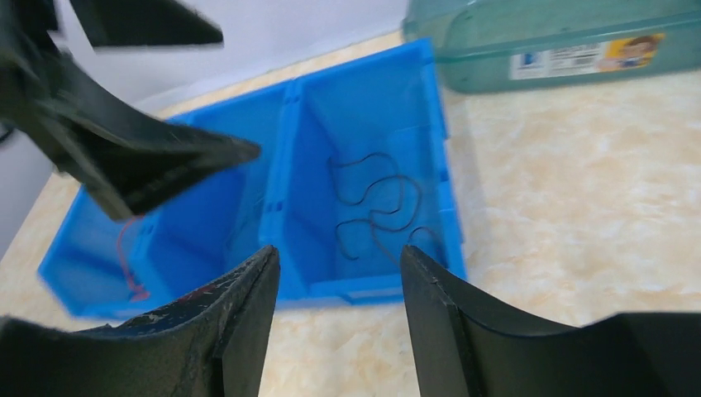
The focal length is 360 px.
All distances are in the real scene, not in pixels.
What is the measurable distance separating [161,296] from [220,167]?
0.235 metres

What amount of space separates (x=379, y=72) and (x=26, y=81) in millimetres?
307

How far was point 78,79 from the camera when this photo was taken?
0.148m

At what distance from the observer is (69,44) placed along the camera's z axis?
2.118 ft

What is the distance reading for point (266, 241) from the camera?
0.300 metres

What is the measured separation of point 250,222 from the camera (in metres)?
0.466

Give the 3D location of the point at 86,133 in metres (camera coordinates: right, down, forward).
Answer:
(-0.114, -0.029, 0.152)

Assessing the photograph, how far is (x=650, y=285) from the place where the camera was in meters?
0.279

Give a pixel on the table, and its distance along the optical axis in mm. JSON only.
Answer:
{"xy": [579, 207], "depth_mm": 330}

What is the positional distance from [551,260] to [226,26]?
1.967ft

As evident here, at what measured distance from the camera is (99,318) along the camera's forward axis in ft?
1.394

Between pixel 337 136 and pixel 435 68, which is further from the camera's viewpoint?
pixel 337 136

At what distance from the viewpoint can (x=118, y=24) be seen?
205mm

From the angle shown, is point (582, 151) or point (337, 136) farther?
point (337, 136)

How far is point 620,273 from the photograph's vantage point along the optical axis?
0.291 m

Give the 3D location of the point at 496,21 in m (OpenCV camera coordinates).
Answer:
(0.204, -0.250, 0.496)

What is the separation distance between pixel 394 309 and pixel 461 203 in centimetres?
12.9

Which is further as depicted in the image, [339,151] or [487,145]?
[339,151]
